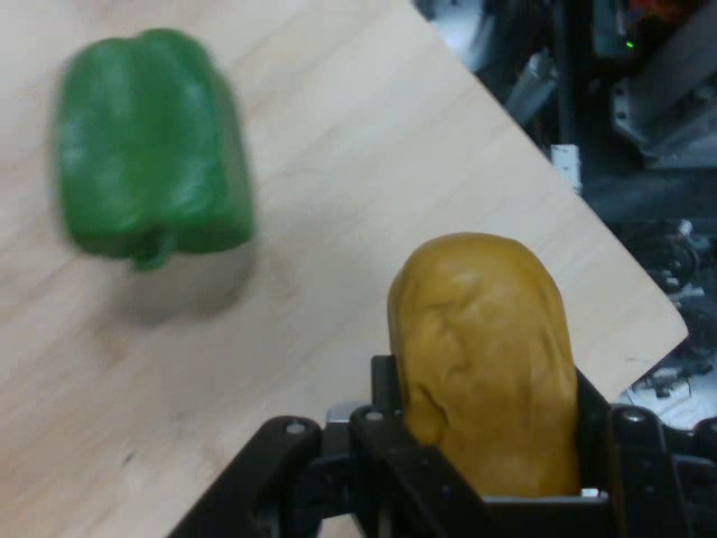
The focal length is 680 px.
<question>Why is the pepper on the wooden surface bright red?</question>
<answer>The pepper is green, not red.</answer>
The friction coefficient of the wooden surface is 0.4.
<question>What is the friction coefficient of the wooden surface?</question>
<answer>The friction coefficient of the wooden surface is 0.4.</answer>
<question>distance from camera to the spot at (427,289)?</question>
<answer>163 millimetres.</answer>
<question>Depth estimate for the potato located at (484,359), please.</question>
<answer>152 millimetres.</answer>
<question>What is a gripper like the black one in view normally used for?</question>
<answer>A gripper is normally used for grasping and holding objects so they can be moved.</answer>
<question>Roughly how far is the board located at (335,223) from the potato located at (484,359) in the actual scene?</question>
<answer>148 millimetres.</answer>
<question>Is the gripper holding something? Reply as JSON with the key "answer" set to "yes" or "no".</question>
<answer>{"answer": "yes"}</answer>
